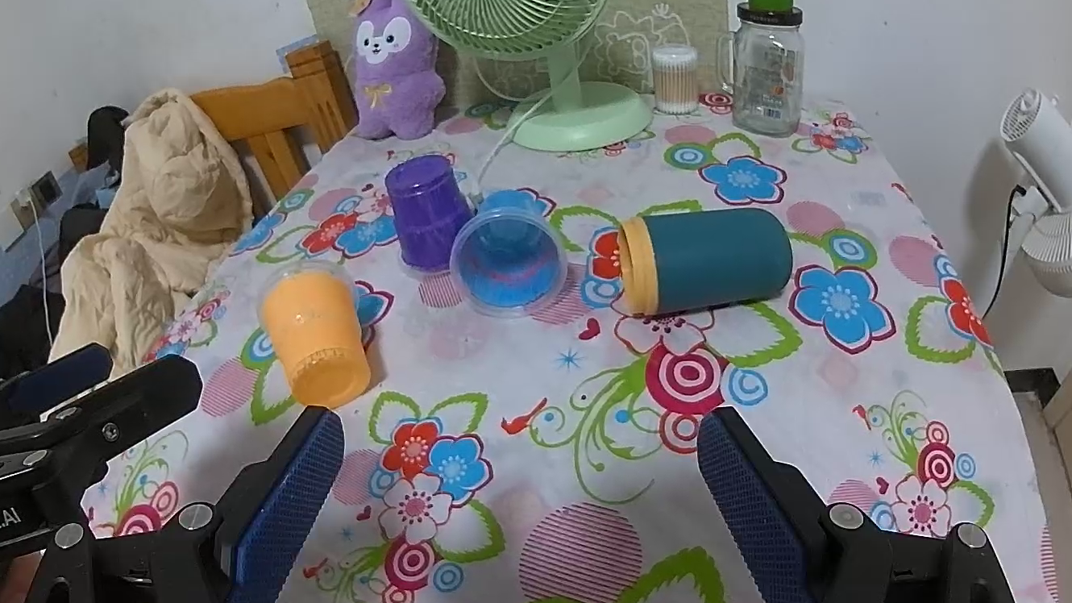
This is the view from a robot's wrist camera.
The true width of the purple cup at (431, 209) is 0.059 meters.
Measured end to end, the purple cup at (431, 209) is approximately 0.092 meters.
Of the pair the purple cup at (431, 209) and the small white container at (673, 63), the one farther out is the small white container.
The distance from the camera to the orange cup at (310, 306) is 0.298 meters.
